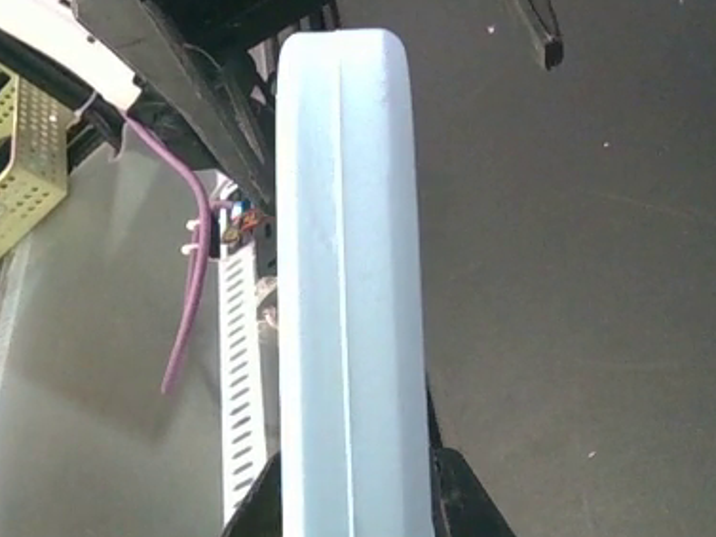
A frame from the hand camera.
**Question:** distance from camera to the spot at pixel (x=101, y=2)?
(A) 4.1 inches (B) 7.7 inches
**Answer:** (B) 7.7 inches

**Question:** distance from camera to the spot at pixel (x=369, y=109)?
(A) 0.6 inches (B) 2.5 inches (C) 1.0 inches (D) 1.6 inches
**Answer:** (B) 2.5 inches

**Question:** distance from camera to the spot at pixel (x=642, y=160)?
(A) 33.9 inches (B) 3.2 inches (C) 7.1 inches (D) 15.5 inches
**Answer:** (D) 15.5 inches

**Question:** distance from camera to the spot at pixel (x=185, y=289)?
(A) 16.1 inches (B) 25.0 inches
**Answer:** (B) 25.0 inches

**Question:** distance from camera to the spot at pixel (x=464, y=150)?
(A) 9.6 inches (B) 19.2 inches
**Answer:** (B) 19.2 inches

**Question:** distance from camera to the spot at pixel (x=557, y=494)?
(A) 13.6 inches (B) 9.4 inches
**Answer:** (A) 13.6 inches

